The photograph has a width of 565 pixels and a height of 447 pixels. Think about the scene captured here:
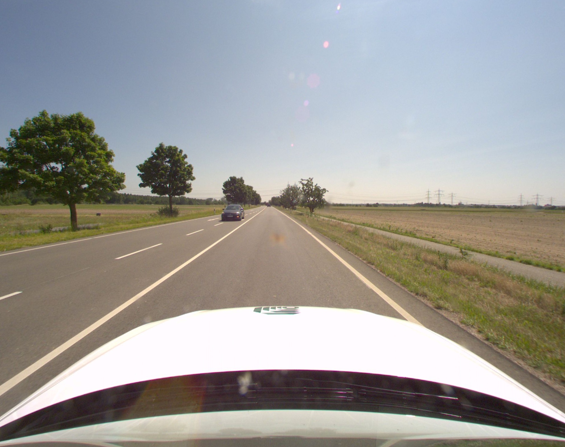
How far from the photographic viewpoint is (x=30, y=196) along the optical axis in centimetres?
1625

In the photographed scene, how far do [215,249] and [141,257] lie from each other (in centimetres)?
234

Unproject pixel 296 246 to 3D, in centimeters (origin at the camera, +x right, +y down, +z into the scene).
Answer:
(48, 78, 997)

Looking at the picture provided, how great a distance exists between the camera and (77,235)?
13.6 metres

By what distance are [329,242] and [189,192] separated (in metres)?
26.7

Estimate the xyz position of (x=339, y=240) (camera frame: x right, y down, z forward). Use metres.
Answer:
(2.24, 0.62, 11.07)

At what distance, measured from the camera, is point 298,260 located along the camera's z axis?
7.58 meters

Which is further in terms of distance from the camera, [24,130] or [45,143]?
[45,143]

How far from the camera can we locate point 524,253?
16245 mm

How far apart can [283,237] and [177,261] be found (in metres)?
6.15

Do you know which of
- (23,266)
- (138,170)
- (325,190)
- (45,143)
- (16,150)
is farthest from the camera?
(325,190)

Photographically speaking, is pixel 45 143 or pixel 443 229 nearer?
pixel 45 143

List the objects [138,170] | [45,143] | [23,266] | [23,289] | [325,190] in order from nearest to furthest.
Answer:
[23,289]
[23,266]
[45,143]
[138,170]
[325,190]

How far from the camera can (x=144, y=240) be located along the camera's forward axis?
39.0 feet

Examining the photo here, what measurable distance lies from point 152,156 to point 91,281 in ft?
93.5

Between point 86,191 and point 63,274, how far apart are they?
13251 mm

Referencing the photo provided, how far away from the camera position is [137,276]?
19.3 feet

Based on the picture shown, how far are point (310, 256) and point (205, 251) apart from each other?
11.1 ft

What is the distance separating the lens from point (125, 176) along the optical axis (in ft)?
60.2

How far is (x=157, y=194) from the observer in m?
30.5

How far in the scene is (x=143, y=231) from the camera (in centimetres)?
1634

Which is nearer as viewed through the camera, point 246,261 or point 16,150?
point 246,261

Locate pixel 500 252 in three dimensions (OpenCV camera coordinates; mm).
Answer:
(12493, 1623, 16619)
